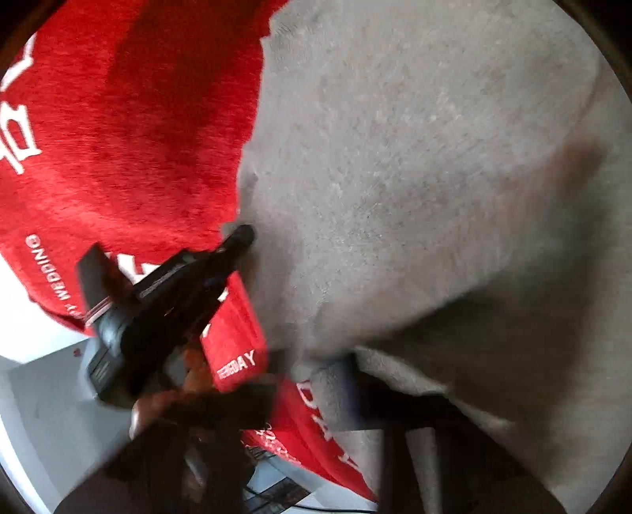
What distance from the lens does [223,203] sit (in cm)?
24.9

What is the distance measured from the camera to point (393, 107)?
79mm

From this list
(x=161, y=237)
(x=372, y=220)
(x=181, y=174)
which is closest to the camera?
(x=372, y=220)

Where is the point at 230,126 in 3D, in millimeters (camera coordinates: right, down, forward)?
(-67, -116, 169)

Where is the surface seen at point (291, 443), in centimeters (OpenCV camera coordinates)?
(-3.3, 29.6, 33.5)

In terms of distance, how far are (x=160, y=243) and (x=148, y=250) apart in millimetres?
30

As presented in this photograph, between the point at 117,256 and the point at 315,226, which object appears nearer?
the point at 315,226

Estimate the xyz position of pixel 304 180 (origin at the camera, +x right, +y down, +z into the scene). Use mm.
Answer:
(-4, -49, 130)

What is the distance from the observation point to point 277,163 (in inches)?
5.75

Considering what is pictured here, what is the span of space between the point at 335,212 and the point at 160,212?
0.715ft

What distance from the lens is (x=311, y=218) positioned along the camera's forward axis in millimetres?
133

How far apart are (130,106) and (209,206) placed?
14.6cm

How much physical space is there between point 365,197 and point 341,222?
18 millimetres

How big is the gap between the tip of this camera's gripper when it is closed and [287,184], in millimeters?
90

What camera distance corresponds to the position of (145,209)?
0.222m

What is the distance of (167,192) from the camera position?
212 mm

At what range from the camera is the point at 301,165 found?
0.129 metres

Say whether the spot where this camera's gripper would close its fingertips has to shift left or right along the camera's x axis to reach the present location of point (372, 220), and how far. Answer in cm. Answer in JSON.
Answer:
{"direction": "right", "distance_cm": 2.6}

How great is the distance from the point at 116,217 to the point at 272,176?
0.212 m

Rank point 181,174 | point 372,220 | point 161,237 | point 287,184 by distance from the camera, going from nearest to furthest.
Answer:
1. point 372,220
2. point 287,184
3. point 181,174
4. point 161,237

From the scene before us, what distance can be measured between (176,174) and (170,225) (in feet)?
0.274

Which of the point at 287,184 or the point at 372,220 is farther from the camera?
the point at 287,184

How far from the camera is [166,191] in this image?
0.211 meters

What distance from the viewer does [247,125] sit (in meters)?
0.171

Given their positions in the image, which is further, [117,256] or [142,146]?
[117,256]

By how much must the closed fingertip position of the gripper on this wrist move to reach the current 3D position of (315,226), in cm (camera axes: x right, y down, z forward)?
(0.1, -5.9, 0.2)
